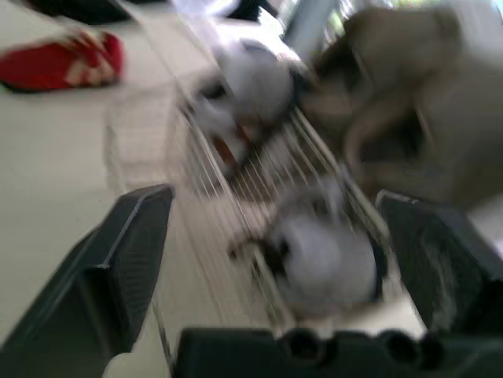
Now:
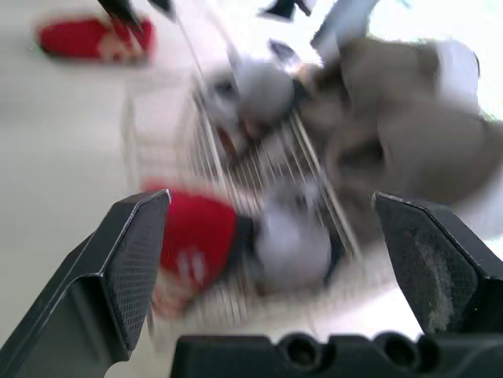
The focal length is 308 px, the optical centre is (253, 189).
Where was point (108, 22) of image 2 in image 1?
[71, 44]
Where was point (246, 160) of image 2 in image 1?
[247, 169]
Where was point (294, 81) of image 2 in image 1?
[291, 73]
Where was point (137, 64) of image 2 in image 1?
[109, 85]
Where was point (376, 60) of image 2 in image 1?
[391, 29]
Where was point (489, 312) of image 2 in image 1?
on the gripper
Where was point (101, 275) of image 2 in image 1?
on the gripper
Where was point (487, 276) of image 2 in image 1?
on the gripper
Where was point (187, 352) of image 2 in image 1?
on the gripper
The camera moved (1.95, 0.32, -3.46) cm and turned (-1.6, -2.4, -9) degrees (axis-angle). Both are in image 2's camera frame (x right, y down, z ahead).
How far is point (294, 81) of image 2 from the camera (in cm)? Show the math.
Same point in image 1: (291, 73)
Lens distortion: small
With the camera's turn undone = (291, 73) rotated by (1.6, 2.4, 9) degrees = (323, 71)
Disparity in x = 323 − 294 = 29 px
Pixels from centre = 323 − 253 = 70 px
Depth = (focal length × move right − pixels from centre × move ahead) / disparity = (308 × 1.95 − 70 × (-3.46)) / 29 = (600.6 − (-242.2)) / 29 = 842.8 / 29 = 29.1 cm
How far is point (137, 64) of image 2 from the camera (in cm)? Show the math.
Same point in image 1: (109, 85)
Lens distortion: small
With the camera's turn undone = (109, 85) rotated by (1.6, 2.4, 9) degrees = (141, 57)
Disparity in y = 57 − 64 = -7 px, too small to triangulate
Depth by eye ≈ 49.5 cm
